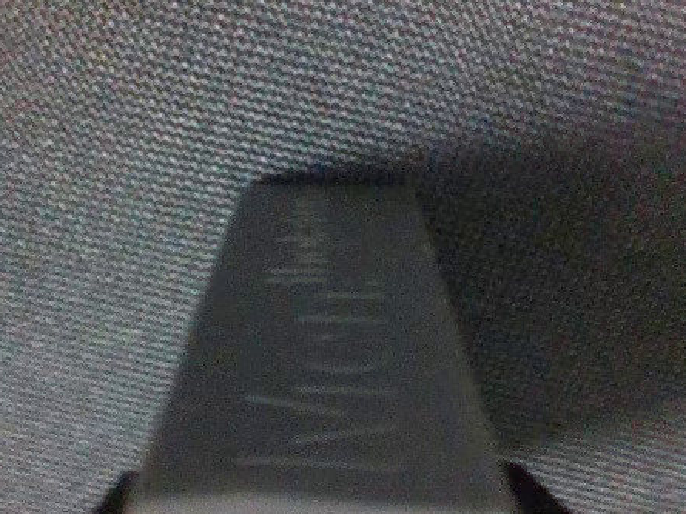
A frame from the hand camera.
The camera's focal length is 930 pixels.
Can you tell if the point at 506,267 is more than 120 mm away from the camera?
Yes.
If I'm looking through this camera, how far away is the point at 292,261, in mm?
About 137 mm.
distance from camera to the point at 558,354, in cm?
About 18.3 cm.
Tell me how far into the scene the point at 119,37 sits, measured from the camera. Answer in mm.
About 161 mm.
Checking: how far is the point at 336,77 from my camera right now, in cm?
About 16.4 cm.
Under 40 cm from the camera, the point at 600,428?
Yes.
